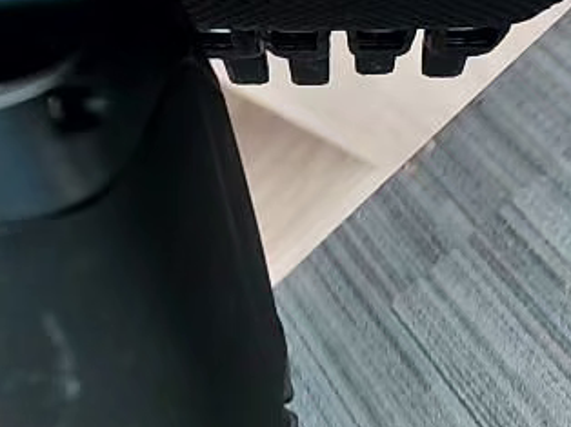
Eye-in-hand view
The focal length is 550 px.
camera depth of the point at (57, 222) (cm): 5.0
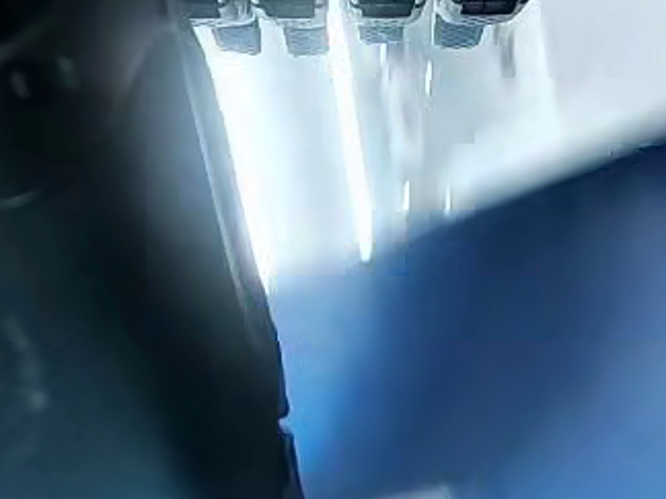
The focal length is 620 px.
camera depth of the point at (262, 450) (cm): 7.4
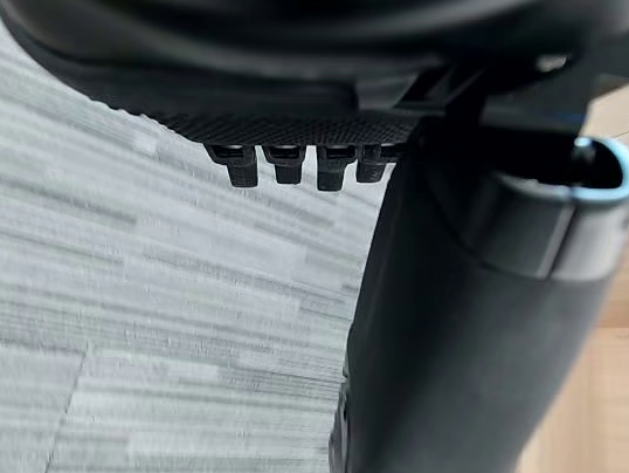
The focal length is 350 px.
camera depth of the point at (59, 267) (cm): 49.6
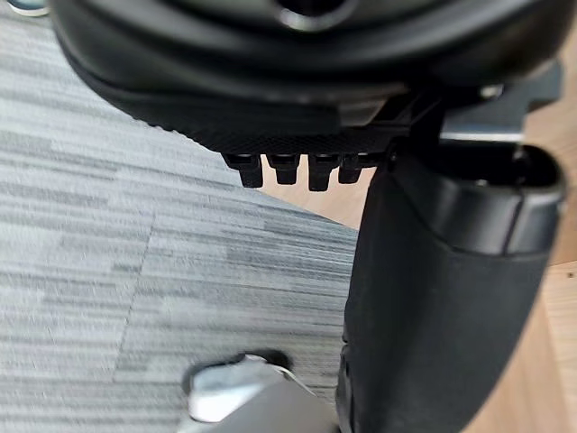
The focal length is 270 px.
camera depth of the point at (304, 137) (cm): 6.5
